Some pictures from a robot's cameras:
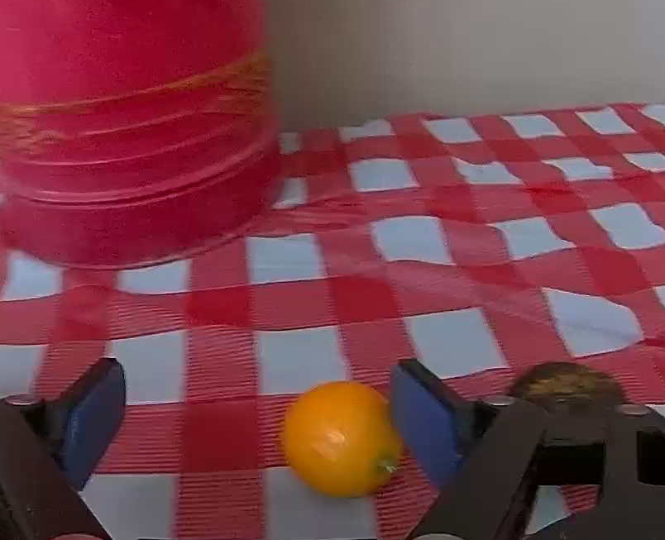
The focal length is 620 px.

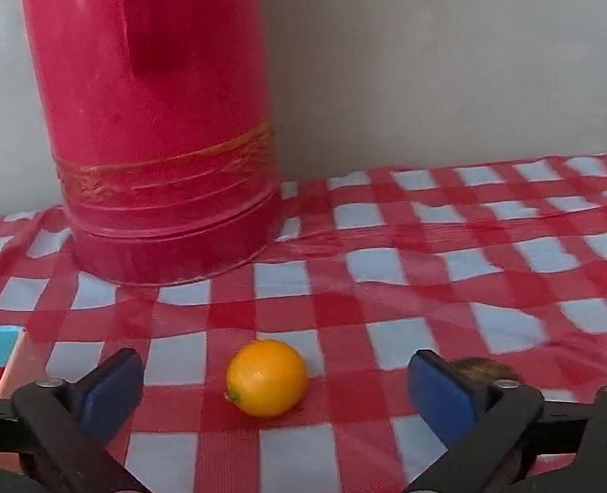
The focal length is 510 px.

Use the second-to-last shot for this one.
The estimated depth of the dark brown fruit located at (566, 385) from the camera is 6.6 inches.
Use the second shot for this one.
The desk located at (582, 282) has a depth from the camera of 10.4 inches.
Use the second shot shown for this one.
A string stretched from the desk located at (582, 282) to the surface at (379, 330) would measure 5.1 inches.
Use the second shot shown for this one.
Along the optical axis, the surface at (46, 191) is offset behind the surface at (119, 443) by 8.5 inches.
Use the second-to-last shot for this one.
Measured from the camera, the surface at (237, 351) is 8.5 inches away.
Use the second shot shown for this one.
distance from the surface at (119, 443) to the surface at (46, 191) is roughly 11.6 inches
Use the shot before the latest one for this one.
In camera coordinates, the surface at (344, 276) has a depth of 9.8 inches.
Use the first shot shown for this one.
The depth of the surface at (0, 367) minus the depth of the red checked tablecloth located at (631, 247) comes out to -2.1 inches.
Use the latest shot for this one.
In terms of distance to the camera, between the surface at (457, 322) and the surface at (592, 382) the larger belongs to the surface at (457, 322).
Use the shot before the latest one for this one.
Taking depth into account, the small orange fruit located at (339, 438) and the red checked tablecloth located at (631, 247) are 7.0 inches apart.
